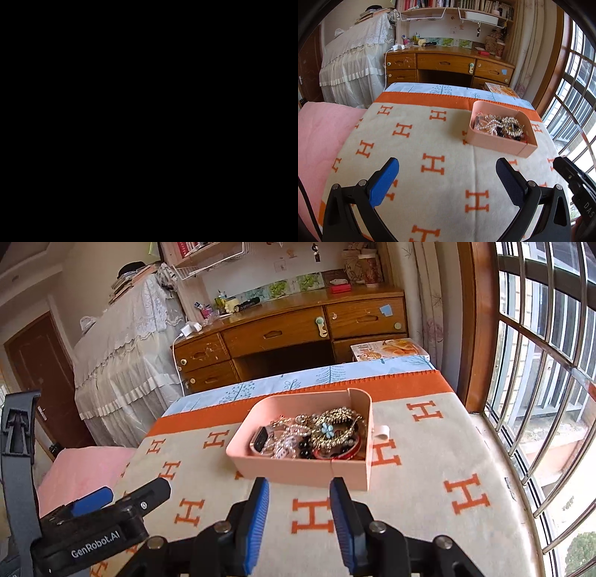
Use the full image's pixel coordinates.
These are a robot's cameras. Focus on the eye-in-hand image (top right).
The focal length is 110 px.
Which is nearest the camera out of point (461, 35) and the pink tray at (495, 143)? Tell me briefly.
The pink tray at (495, 143), it seems.

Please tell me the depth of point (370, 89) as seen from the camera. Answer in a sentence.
The camera is 95.7 centimeters from point (370, 89).

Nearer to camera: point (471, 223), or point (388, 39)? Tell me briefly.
Point (471, 223).

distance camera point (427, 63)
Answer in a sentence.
That's 85.5 centimeters.

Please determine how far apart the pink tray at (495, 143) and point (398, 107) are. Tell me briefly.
Looks like 29.4 centimeters.

